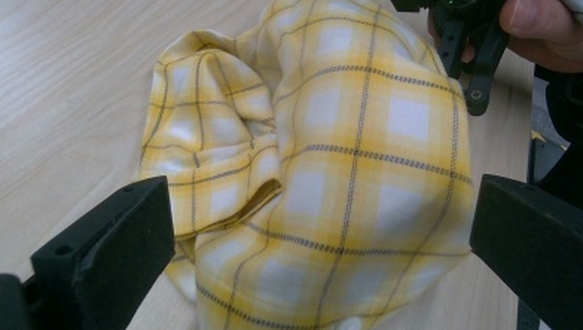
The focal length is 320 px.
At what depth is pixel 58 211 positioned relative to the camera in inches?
6.01

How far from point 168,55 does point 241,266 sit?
0.142 metres

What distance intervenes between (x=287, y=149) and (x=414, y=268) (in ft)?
0.202

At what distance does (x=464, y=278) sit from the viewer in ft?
0.601

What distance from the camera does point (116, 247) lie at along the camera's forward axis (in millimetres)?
65

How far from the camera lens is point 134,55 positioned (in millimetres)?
210

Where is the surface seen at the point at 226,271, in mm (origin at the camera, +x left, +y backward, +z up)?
(22, -107, -36)

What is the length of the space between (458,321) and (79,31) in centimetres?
28.8

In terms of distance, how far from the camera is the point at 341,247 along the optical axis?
0.094 metres

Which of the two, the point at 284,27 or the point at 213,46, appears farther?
the point at 213,46

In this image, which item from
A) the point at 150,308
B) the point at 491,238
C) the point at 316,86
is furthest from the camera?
the point at 150,308

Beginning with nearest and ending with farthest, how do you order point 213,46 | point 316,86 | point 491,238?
point 491,238 < point 316,86 < point 213,46

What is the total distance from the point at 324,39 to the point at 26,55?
18.7 cm

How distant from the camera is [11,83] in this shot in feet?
0.589

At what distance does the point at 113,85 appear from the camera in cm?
19.5

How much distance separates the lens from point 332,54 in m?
0.114

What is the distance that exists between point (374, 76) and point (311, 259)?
0.062 meters

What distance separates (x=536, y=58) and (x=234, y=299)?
268mm

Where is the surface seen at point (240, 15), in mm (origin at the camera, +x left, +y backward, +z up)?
(41, -255, 119)

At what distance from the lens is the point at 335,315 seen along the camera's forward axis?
0.107 m

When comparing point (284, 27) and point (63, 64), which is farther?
point (63, 64)

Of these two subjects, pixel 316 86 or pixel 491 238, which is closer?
pixel 491 238

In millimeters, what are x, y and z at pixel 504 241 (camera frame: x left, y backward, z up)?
(-54, -81, -19)
